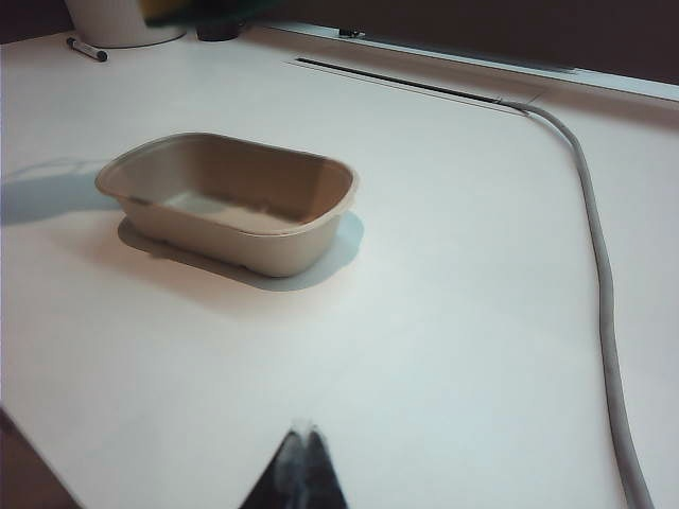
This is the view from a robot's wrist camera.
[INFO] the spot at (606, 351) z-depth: 10.7 inches
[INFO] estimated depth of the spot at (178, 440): 9.1 inches
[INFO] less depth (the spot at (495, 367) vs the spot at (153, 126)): the spot at (495, 367)
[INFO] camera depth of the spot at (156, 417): 9.5 inches
